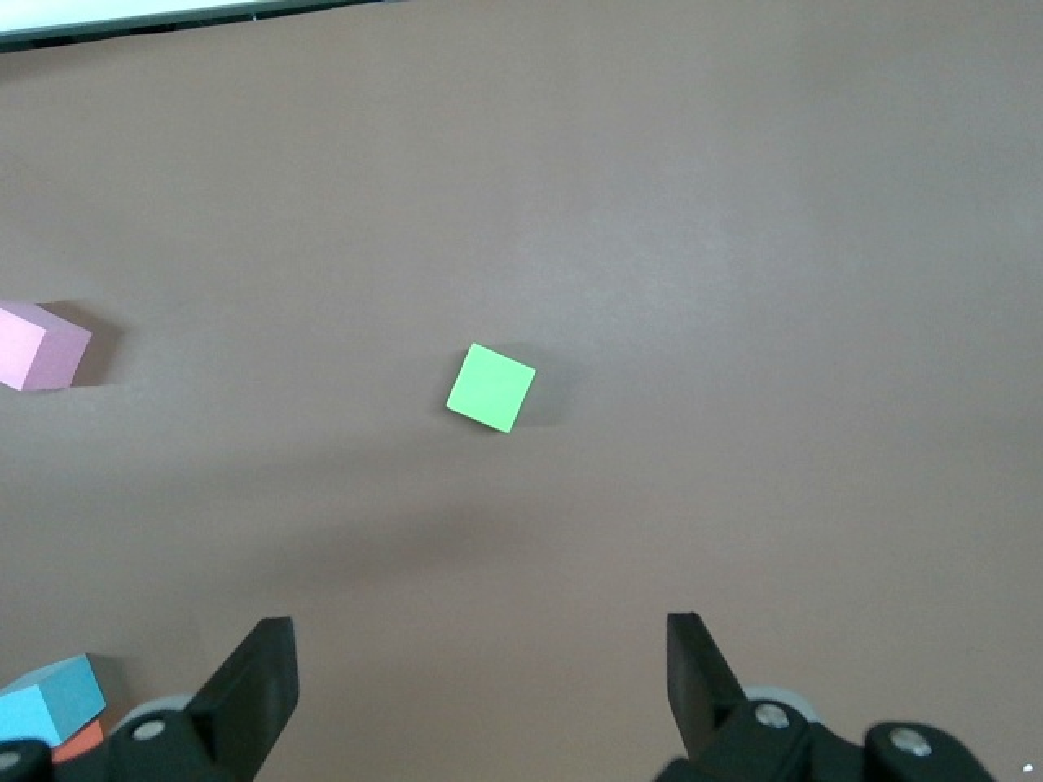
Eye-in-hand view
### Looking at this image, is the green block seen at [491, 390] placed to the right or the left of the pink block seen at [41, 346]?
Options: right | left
right

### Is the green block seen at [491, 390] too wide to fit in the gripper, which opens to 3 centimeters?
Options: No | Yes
Yes

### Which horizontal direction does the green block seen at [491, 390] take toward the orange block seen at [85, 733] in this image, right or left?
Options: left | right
left

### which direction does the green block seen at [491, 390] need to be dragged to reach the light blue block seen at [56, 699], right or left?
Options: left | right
left

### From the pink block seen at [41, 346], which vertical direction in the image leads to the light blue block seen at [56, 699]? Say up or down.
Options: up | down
down

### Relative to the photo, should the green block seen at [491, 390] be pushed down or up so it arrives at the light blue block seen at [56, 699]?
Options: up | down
down

